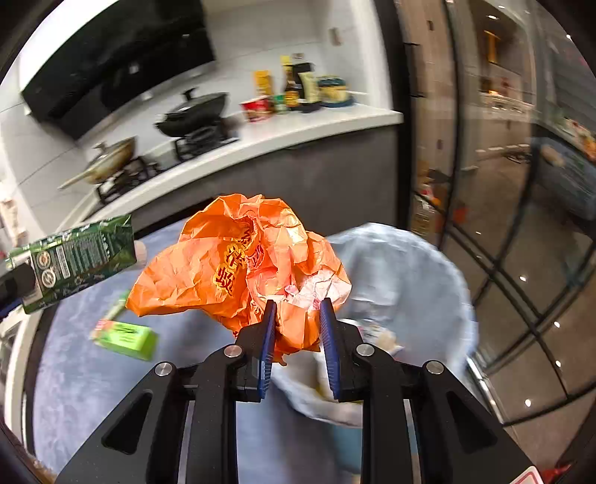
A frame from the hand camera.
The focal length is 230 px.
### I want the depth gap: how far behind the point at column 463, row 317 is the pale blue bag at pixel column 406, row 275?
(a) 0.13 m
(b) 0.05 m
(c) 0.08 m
(a) 0.13 m

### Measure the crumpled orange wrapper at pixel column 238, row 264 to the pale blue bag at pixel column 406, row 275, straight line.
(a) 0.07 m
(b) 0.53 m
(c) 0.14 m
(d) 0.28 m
(d) 0.28 m

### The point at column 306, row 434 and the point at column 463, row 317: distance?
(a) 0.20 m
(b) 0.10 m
(a) 0.20 m

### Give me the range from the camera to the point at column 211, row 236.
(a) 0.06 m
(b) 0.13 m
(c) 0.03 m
(b) 0.13 m

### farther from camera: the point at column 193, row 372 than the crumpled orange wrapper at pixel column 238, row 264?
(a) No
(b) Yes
(a) No

